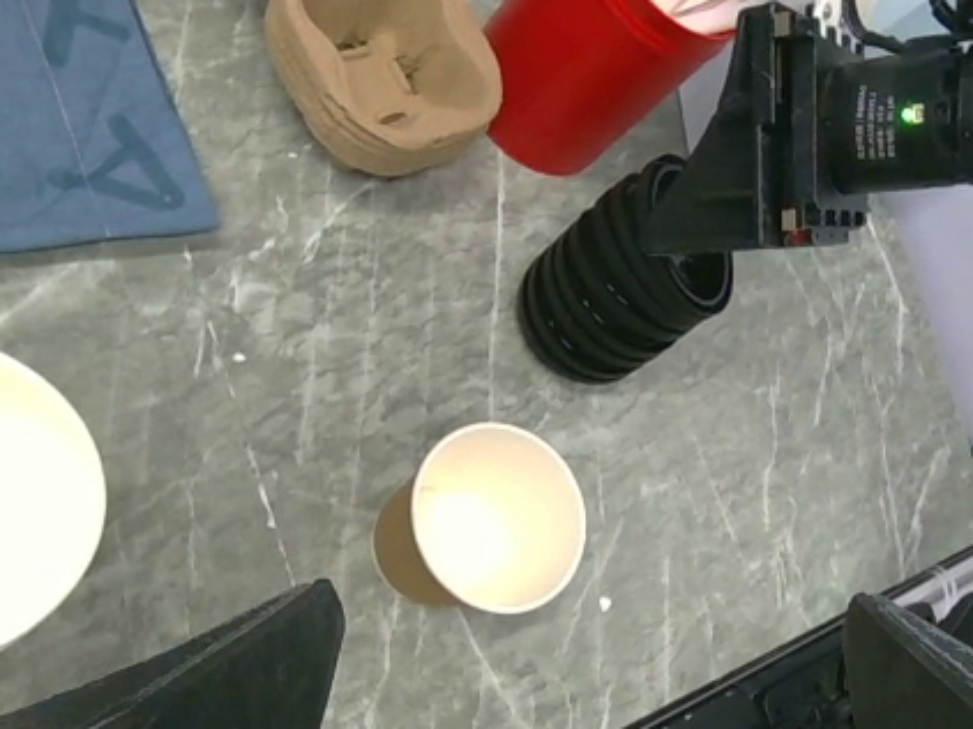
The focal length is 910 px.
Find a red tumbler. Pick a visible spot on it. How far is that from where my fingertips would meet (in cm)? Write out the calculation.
Where the fingertips would meet: at (588, 609), depth ≈ 14.9 cm
Red tumbler: at (589, 51), depth ≈ 48.5 cm
Forward = object depth − fingertip depth = 48.5 − 14.9 = 33.6 cm
Right of the fingertips ≈ -1.3 cm
Down from the fingertips ≈ -26.1 cm
Distance = √(forward² + right² + down²) = √(33.6² + (-1.3)² + (-26.1)²) = 42.6 cm
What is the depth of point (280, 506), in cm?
44.6
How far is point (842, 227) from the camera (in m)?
0.43
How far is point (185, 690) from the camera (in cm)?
10.0
